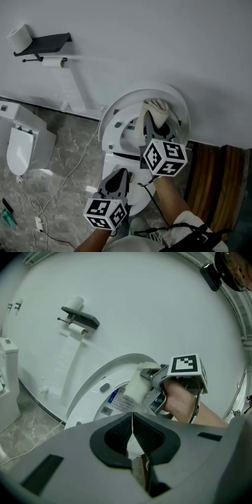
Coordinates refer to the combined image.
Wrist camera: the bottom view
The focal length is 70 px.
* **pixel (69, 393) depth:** 0.522 m
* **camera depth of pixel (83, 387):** 0.247 m
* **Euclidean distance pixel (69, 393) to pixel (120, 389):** 0.479 m
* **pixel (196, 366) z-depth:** 0.103 m
